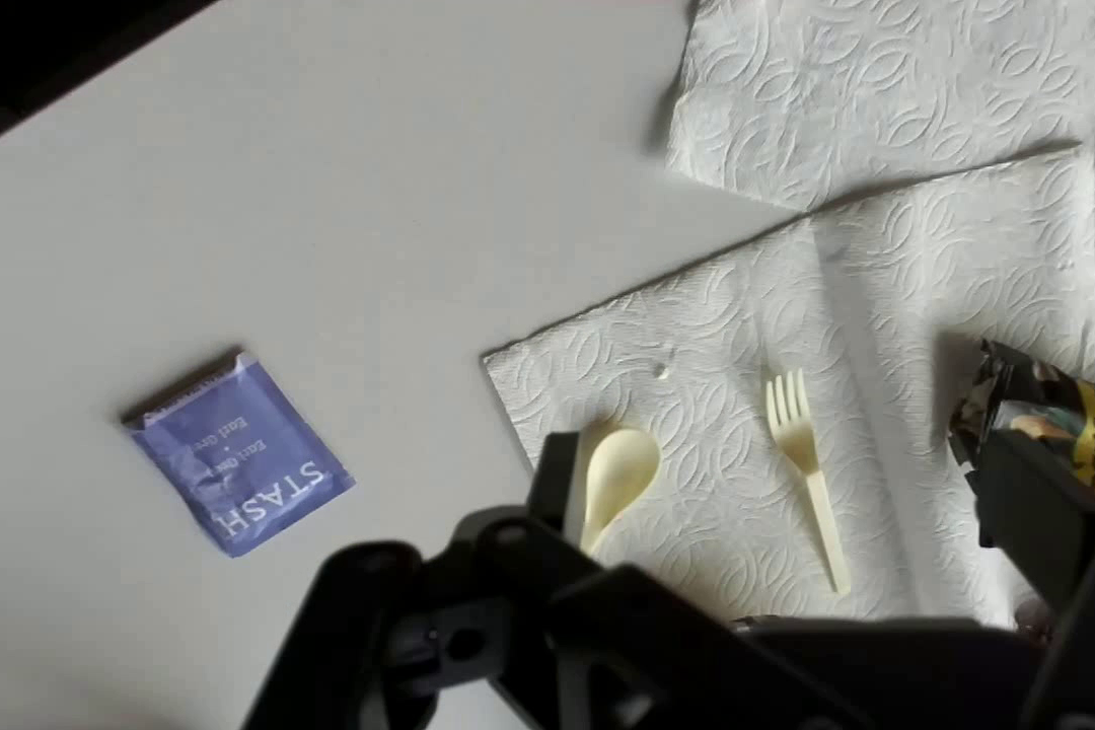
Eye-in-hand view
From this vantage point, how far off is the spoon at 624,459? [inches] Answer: 15.1
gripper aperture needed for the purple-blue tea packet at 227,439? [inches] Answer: 2.4
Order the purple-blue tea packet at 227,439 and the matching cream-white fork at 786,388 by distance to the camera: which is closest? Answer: purple-blue tea packet
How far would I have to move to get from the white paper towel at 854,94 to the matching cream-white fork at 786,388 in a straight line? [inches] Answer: 6.0
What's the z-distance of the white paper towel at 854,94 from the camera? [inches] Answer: 14.6
